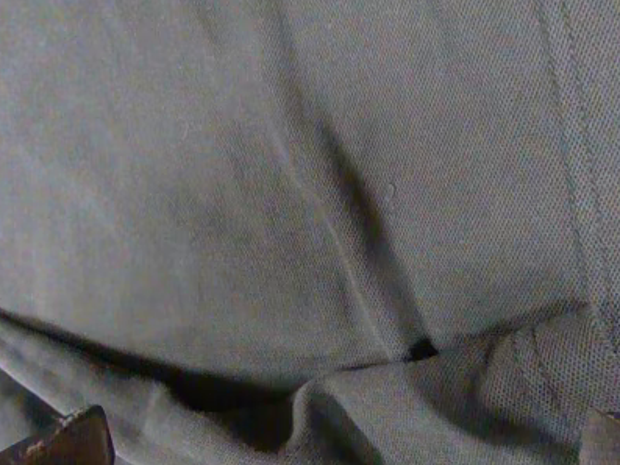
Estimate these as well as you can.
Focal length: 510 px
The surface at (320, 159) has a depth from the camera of 0.149 metres.
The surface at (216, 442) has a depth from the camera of 0.179 metres.
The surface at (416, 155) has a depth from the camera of 0.136 metres.
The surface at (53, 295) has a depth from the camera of 0.229 metres.
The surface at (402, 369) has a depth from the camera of 0.142 metres.
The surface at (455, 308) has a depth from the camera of 0.135 metres.
